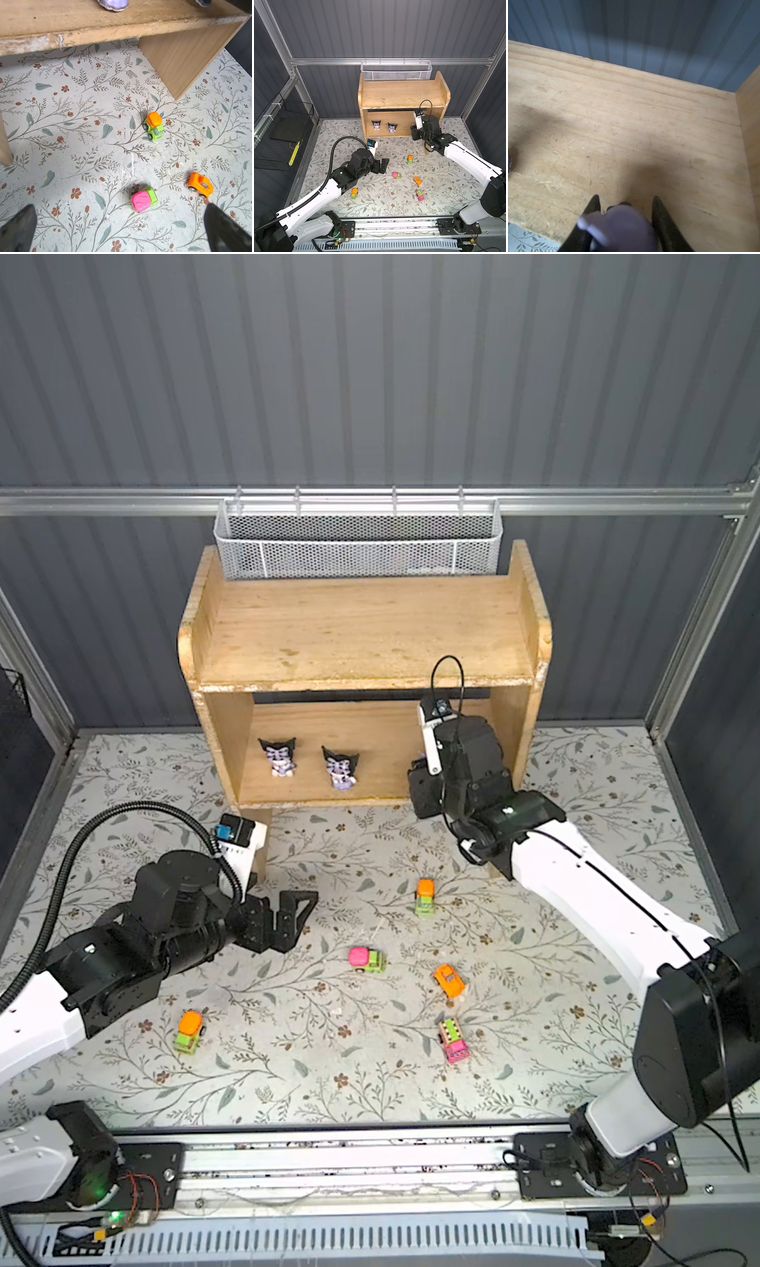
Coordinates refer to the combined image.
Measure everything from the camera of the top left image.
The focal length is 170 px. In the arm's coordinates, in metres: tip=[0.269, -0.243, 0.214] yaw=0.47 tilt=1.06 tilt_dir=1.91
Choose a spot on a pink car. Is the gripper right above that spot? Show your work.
Pink car: at (144, 199)
Spot straight below the gripper: (87, 228)
Gap right in the image ≈ 0.082 m
Gap up in the image ≈ 0.035 m
Image right, in the arm's axes = (cos(yaw), sin(yaw)) = (cos(0.47), sin(0.47)) = (0.892, 0.453)
Image up, in the arm's axes = (-sin(yaw), cos(yaw)) = (-0.453, 0.892)
Move = gap right * image right + gap up * image up = 0.082 * (0.892, 0.453) + 0.035 * (-0.453, 0.892) = (0.057, 0.068) m
Target = tip + move = (0.269, -0.243) + (0.057, 0.068) = (0.326, -0.175) m
Distance to move = sqrt(0.057^2 + 0.068^2) = 0.089 m
Lined up (within 0.02 m)? 0.089 >= 0.02, so no
